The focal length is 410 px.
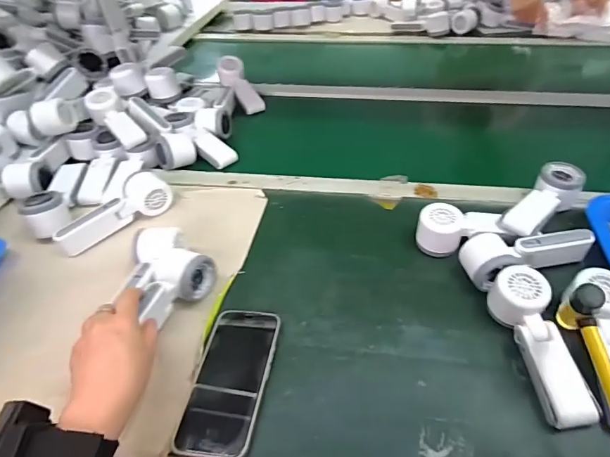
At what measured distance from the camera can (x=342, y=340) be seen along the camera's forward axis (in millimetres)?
480

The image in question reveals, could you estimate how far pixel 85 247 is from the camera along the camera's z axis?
632 millimetres

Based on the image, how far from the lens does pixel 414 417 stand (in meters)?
0.408

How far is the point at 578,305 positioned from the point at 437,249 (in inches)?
8.43

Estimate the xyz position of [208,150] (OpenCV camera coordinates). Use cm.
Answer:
(-17.3, -14.2, 75.9)

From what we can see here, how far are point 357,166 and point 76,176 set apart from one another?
869 millimetres

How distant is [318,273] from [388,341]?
13.2 cm

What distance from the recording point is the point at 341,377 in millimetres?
453

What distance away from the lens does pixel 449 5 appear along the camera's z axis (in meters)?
1.238

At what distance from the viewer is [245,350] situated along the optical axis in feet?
1.539

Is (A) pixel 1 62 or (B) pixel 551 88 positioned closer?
(A) pixel 1 62

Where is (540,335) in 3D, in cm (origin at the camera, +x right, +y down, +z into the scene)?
(25.2, 11.5, 42.2)

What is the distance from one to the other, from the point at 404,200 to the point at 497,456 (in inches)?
14.71

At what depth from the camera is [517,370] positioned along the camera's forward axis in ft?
1.405

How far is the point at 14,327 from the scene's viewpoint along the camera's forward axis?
56.8 centimetres

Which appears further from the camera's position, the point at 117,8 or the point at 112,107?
the point at 117,8

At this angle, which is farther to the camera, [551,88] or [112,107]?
[551,88]

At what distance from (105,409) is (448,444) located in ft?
1.011

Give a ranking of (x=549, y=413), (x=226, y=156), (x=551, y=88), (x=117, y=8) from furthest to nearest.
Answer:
(x=551, y=88) > (x=117, y=8) > (x=226, y=156) > (x=549, y=413)

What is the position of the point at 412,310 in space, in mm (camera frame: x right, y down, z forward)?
(134, 101, 499)

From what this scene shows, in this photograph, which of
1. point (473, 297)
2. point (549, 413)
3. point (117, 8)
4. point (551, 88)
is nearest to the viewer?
point (549, 413)

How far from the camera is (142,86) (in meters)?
0.856

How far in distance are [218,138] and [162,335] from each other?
416mm
